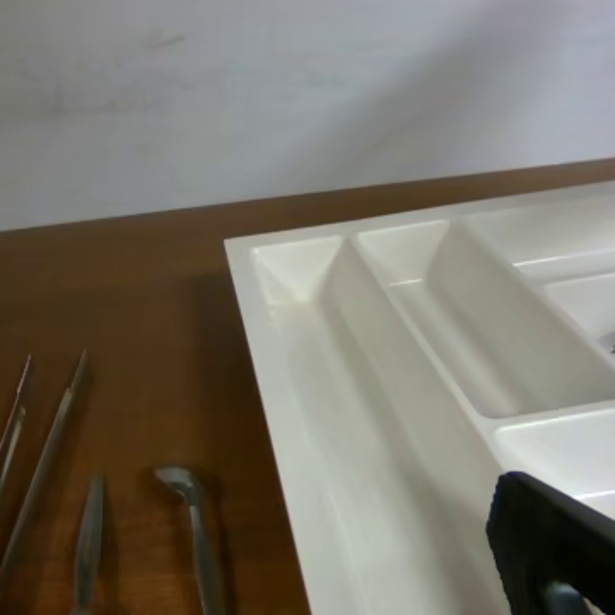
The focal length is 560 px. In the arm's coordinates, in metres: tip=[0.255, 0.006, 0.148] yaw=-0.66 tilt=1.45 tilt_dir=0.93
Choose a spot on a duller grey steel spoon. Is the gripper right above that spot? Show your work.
Duller grey steel spoon: pixel (175, 477)
Going straight down, the gripper lands: below the picture
Gap right in the picture ~ -0.049 m
Gap up in the picture ~ 0.141 m
Picture right, in the arm's axes = (cos(yaw), sin(yaw)) = (cos(-0.66), sin(-0.66)) = (0.790, -0.613)
Picture up, in the arm's axes = (-sin(yaw), cos(yaw)) = (0.613, 0.790)
Move = gap right * picture right + gap up * picture up = -0.049 * (0.790, -0.613) + 0.141 * (0.613, 0.790) = (0.048, 0.141) m
Goal = tip + move = (0.255, 0.006) + (0.048, 0.141) = (0.303, 0.147) m
Distance to move = sqrt(0.048**2 + 0.141**2) = 0.149 m
Lined up (within 0.02 m)? 0.149 >= 0.02, so no
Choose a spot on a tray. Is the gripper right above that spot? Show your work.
Tray: pixel (438, 316)
Going straight down, the gripper lands: below the picture
Gap right in the picture ~ 0.131 m
Gap up in the picture ~ 0.274 m
Picture right, in the arm's axes = (cos(yaw), sin(yaw)) = (cos(-0.66), sin(-0.66)) = (0.790, -0.613)
Picture up, in the arm's axes = (-sin(yaw), cos(yaw)) = (0.613, 0.790)
Move = gap right * picture right + gap up * picture up = 0.131 * (0.790, -0.613) + 0.274 * (0.613, 0.790) = (0.271, 0.136) m
Goal = tip + move = (0.255, 0.006) + (0.271, 0.136) = (0.526, 0.142) m
Distance to move = sqrt(0.271**2 + 0.136**2) = 0.303 m
Lined up (within 0.02 m)? 0.303 >= 0.02, so no
